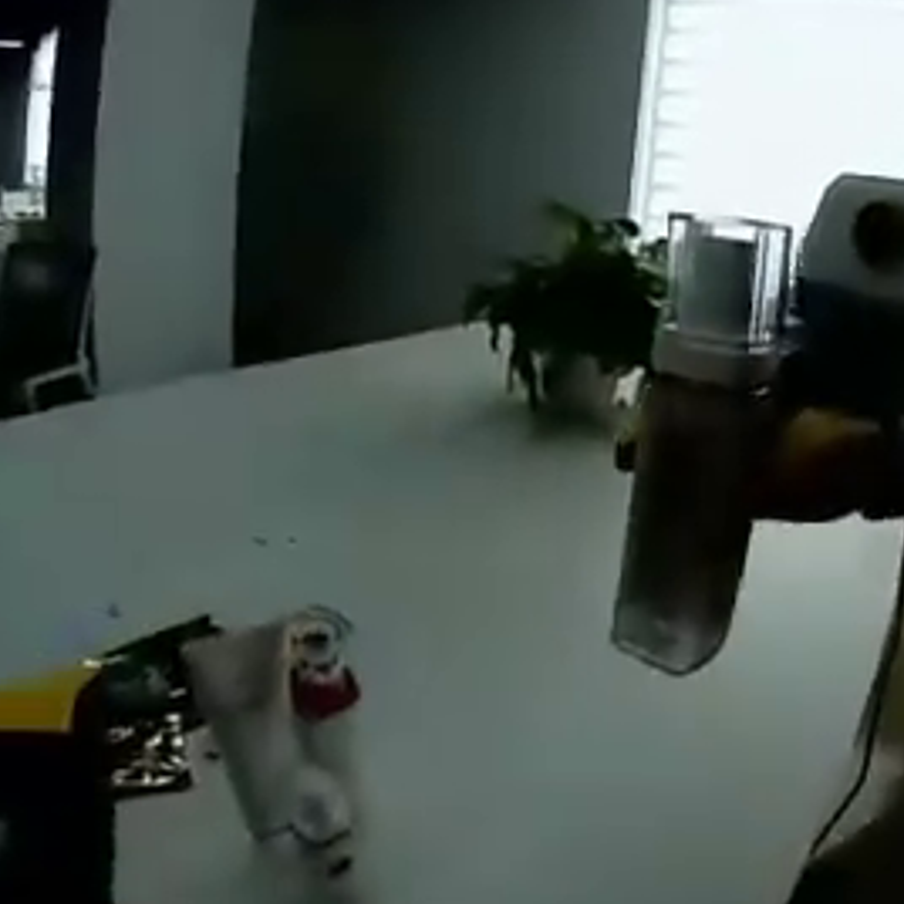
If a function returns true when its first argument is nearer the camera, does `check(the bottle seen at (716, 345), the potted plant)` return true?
yes
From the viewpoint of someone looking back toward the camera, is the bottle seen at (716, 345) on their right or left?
left
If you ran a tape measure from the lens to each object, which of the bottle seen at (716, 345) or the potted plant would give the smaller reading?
the bottle
